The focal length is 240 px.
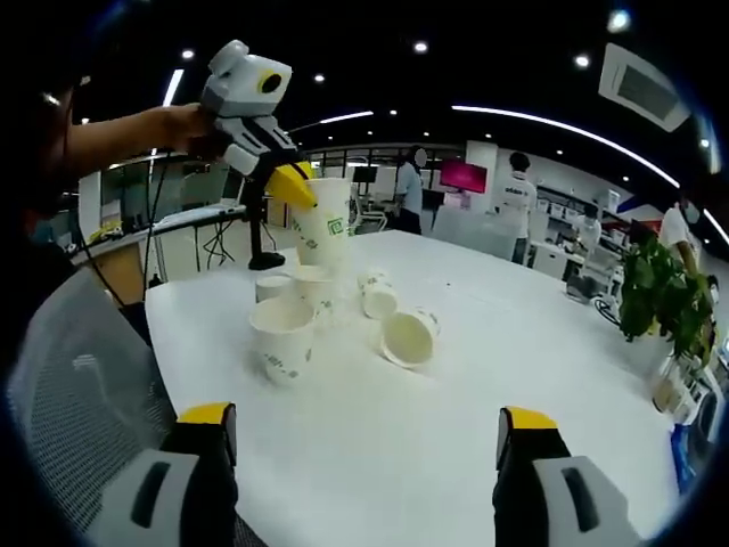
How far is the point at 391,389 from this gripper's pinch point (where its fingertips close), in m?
0.150

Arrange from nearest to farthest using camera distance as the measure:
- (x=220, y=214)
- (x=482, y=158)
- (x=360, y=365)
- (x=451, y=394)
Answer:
1. (x=451, y=394)
2. (x=360, y=365)
3. (x=220, y=214)
4. (x=482, y=158)

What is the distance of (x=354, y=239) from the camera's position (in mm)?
1003

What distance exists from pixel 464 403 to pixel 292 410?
193mm

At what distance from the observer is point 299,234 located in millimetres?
230

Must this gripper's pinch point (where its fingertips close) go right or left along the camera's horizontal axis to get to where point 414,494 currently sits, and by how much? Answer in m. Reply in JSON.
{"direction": "right", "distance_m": 0.030}

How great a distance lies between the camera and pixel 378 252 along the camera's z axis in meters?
0.836

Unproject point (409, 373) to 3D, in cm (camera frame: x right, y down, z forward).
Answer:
(5.7, 10.6, 29.1)

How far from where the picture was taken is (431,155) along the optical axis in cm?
465.5

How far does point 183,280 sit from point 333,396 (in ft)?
1.614

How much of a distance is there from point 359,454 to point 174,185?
6.064 m

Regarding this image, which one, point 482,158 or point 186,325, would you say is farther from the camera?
point 482,158

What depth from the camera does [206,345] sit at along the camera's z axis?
0.935 feet

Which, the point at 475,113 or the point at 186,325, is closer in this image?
the point at 186,325

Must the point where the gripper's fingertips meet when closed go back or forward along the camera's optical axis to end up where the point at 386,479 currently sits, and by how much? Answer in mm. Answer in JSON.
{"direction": "forward", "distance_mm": 30}

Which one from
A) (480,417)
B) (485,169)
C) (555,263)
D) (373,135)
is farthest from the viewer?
(373,135)

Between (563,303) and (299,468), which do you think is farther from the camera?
(563,303)

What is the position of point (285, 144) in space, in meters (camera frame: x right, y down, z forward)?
(-0.083, -0.153, 0.209)

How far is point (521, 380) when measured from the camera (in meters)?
0.279

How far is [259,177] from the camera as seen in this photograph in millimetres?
180

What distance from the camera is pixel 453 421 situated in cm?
22.0

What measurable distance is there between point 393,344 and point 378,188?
5369mm

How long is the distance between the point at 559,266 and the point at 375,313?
2902mm

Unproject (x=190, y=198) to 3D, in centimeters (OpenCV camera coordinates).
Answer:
(-386.0, -203.5, 402.8)

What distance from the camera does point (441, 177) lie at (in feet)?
9.228

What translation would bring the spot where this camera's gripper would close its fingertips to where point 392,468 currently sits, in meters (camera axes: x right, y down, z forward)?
(0.013, 0.101, 0.040)

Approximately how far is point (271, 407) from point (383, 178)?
551.7cm
